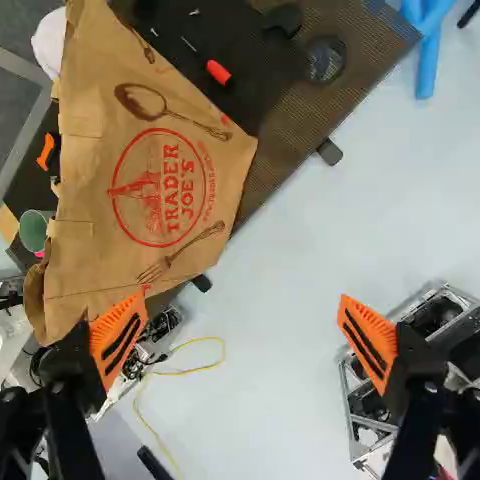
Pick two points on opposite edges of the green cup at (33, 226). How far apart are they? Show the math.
True size ≈ 8.6 cm
Endpoints: (27, 249), (38, 210)
Size in the image = sqrt((38 - 27)^2 + (249 - 210)^2) = 41 px
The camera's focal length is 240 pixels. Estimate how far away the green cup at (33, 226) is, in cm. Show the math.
Depth = focal length * true size / size in the image = 240 * 8.6 / 41 = 50.3 cm
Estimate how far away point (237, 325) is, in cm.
130.0
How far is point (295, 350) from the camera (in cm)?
121.5
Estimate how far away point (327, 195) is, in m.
1.08
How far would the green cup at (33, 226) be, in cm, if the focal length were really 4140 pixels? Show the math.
Depth = focal length * true size / size in the image = 4140 * 8.6 / 41 = 868.4 cm
